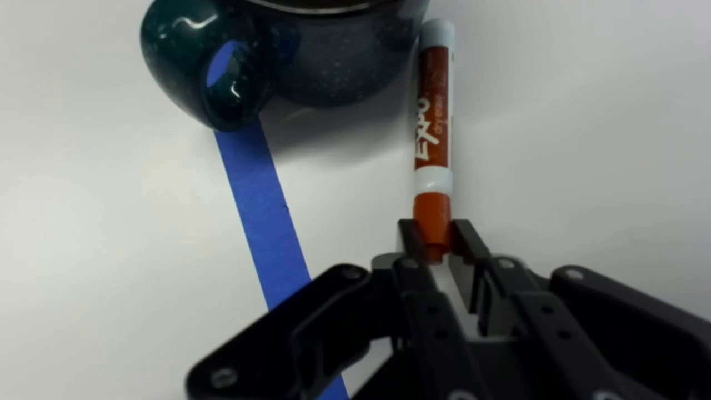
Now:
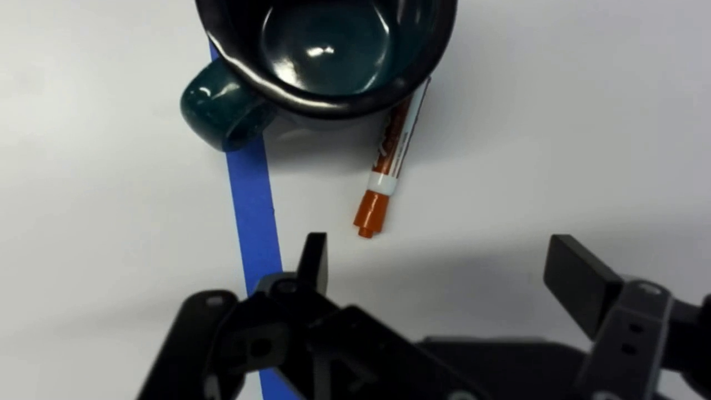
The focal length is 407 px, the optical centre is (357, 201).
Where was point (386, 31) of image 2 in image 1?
out of view
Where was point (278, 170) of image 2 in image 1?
[284, 157]
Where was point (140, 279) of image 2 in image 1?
[131, 325]
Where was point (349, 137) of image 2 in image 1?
[363, 105]
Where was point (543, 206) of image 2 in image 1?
[620, 146]
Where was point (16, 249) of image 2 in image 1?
out of view
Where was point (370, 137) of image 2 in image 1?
[389, 101]
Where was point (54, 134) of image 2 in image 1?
[15, 161]
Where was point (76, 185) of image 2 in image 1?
[45, 217]
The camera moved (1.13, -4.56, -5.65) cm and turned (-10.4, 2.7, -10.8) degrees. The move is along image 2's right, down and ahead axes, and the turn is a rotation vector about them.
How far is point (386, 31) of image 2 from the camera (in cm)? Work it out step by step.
Match in image 1: out of view, so can't triangulate
Estimated depth ≈ 23.2 cm
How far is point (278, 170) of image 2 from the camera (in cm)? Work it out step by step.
Match in image 1: (284, 157)
Lens distortion: small
Without the rotation = (284, 157) rotated by (10.4, -2.7, 10.8) degrees = (278, 64)
Parallax in y = 64 - 170 = -106 px
Pixels from centre = 64 - 201 = -137 px
Depth = (focal length × move down - pixels from centre × move ahead) / parallax = (407 × (-4.56) - (-137) × (-5.65)) / (-106) = (-1855.92 - 774.05) / (-106) = -2629.97 / (-106) = 24.8 cm
